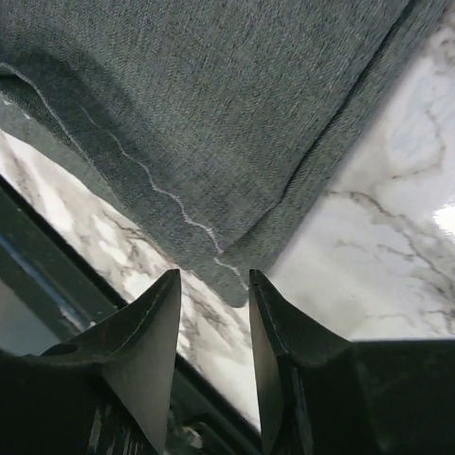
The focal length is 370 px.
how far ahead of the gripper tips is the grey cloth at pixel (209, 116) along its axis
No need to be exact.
Approx. 7 cm.
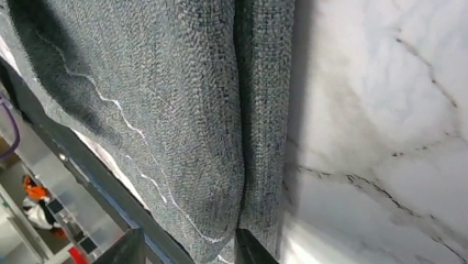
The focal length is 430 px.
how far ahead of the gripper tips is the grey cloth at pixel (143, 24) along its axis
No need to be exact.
Approx. 4 cm.
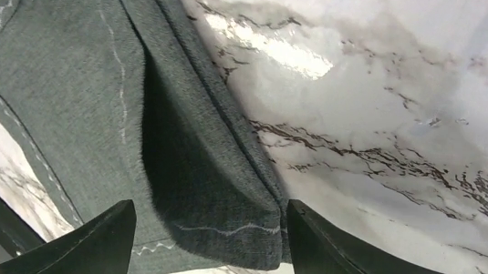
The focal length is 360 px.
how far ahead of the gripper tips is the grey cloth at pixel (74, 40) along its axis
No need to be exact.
Approx. 12 cm.
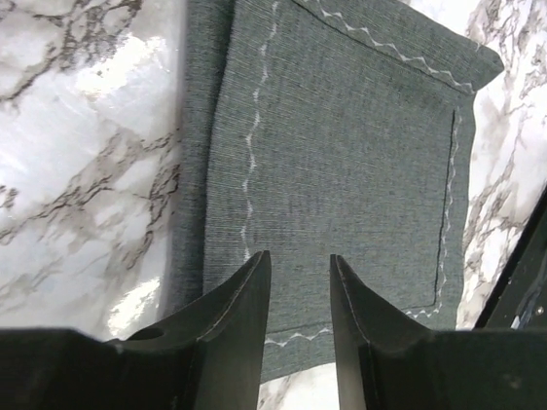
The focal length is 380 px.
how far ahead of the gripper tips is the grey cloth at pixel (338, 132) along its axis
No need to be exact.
Approx. 12 cm.
